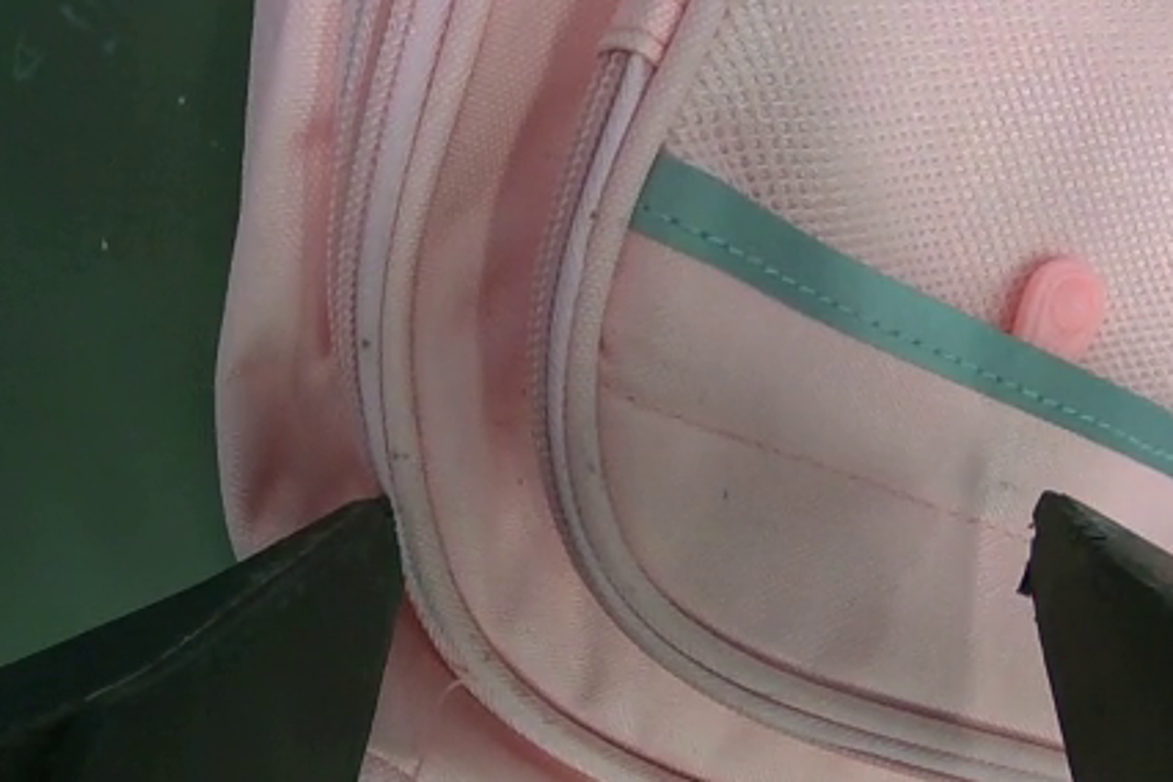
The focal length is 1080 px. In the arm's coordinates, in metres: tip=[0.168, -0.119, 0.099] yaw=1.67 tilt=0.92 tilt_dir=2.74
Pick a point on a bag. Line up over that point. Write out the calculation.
Bag: pixel (816, 144)
Where the gripper would land: (712, 525)
Offset right in the picture ≈ 0.004 m
Offset up in the picture ≈ 0.051 m
Picture right, in the arm's axes = (cos(yaw), sin(yaw)) = (cos(1.67), sin(1.67)) = (-0.099, 0.995)
Picture up, in the arm's axes = (-sin(yaw), cos(yaw)) = (-0.995, -0.099)
Move = offset right × picture right + offset up × picture up = 0.004 × (-0.099, 0.995) + 0.051 × (-0.995, -0.099) = (-0.051, -0.001) m
Goal = tip + move = (0.168, -0.119) + (-0.051, -0.001) = (0.117, -0.120) m
Length of the move = √((-0.051)² + (-0.001)²) = 0.051 m
Lined up before moving (within 0.02 m)? 0.051 ≥ 0.02, so no
